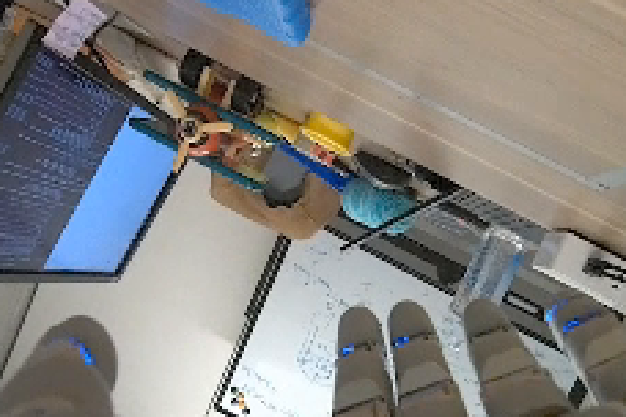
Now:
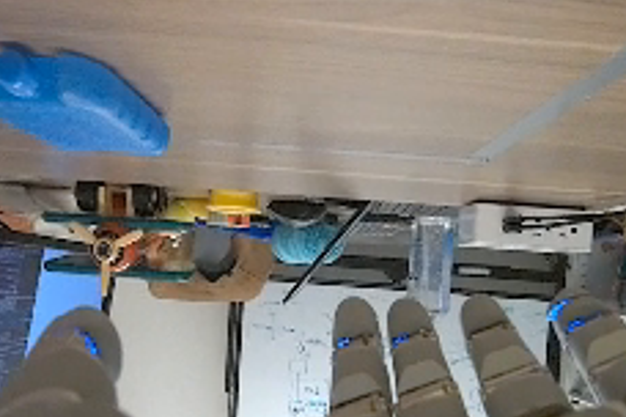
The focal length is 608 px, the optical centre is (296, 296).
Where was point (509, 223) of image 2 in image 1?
[591, 265]
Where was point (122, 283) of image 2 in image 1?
[192, 168]
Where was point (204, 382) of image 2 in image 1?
[227, 295]
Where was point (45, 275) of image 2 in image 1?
[126, 130]
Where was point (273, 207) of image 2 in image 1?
[360, 157]
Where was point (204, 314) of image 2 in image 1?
[251, 234]
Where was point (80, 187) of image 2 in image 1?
[188, 59]
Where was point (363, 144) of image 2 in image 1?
[491, 120]
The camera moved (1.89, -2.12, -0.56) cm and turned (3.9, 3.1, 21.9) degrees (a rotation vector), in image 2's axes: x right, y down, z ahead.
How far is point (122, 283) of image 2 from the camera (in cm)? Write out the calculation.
In image 1: (192, 168)
Lens distortion: small, but non-square pixels can throw off triangulation
Estimated depth ≈ 256.8 cm
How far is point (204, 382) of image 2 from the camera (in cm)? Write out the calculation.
In image 1: (227, 295)
Lens distortion: small, but non-square pixels can throw off triangulation
Estimated depth ≈ 255.4 cm
